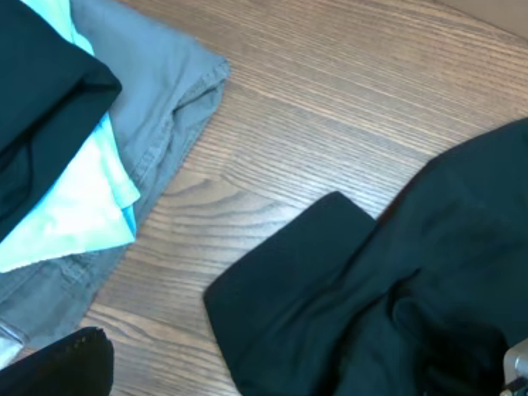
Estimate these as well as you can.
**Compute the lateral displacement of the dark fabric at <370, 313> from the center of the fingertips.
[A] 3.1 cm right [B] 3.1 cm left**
A

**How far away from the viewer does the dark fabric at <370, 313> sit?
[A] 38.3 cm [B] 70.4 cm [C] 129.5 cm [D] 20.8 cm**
A

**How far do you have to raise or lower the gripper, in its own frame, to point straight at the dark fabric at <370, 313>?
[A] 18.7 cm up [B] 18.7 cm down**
B

